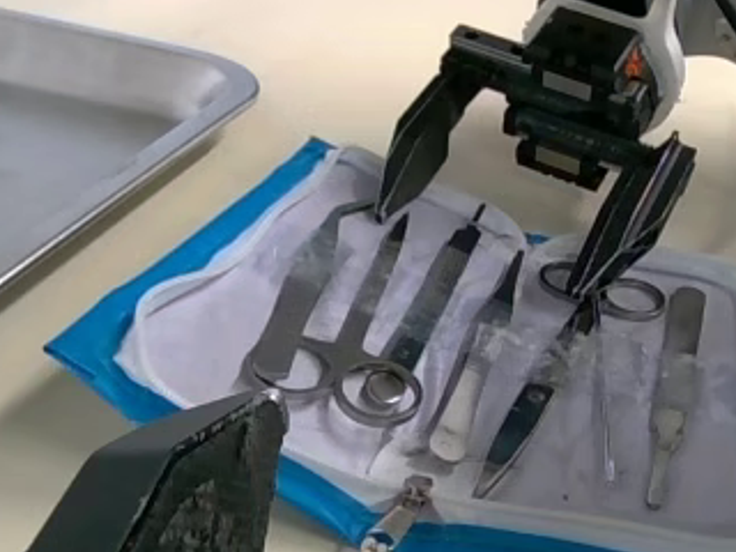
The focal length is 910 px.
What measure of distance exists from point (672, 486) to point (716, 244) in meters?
0.151

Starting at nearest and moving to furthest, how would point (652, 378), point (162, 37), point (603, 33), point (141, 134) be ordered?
point (652, 378) < point (603, 33) < point (141, 134) < point (162, 37)

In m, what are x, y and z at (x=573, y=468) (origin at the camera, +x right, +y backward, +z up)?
(0.053, -0.228, -0.050)

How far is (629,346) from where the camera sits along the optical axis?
27.6 centimetres

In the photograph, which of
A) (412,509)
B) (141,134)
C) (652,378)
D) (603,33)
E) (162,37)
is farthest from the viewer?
(162,37)

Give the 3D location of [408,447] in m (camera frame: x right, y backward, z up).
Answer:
(0.011, -0.229, -0.043)

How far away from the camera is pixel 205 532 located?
0.264 ft

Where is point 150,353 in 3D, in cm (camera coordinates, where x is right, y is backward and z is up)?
(-5.0, -22.0, -1.8)

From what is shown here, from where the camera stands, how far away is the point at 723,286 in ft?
1.028

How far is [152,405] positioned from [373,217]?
0.122m

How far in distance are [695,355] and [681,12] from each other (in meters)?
0.153

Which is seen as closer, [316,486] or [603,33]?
[316,486]

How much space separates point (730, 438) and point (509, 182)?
0.169m

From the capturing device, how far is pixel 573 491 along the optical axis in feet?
0.724

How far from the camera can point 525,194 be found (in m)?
0.370

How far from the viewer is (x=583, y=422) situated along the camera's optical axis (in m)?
0.243

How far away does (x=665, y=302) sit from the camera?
0.302 metres

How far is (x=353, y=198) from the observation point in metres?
0.321

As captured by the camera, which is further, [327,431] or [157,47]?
[157,47]

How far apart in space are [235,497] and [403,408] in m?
0.154

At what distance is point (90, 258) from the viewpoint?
305 millimetres

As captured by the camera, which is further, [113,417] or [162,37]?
[162,37]

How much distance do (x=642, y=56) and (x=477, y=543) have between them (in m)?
0.197
